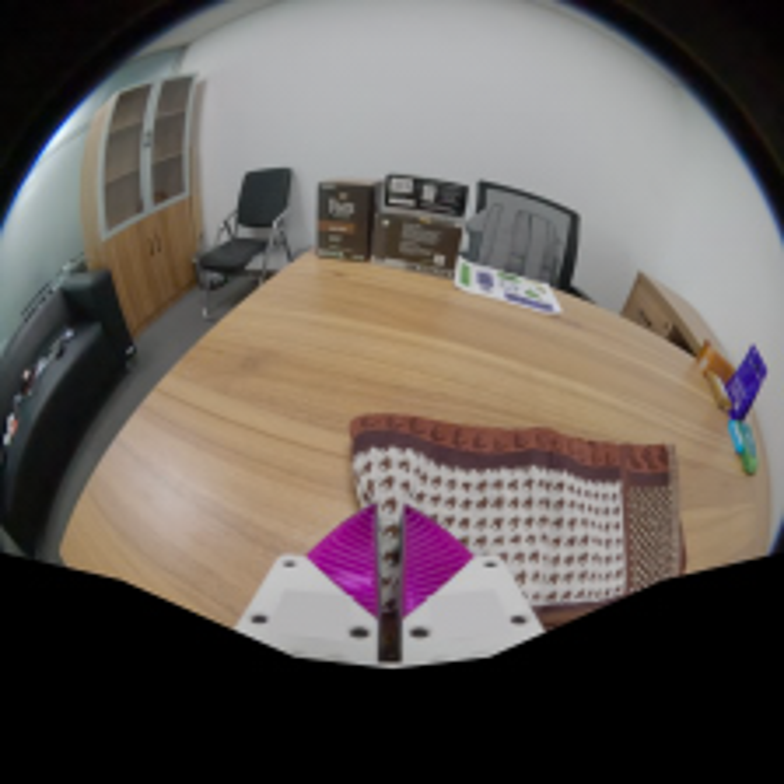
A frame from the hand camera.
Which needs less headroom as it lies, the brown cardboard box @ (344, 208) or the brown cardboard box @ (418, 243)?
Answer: The brown cardboard box @ (418, 243).
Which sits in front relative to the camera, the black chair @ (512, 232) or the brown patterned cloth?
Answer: The brown patterned cloth.
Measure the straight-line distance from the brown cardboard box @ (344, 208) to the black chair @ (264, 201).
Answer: 144.1 centimetres.
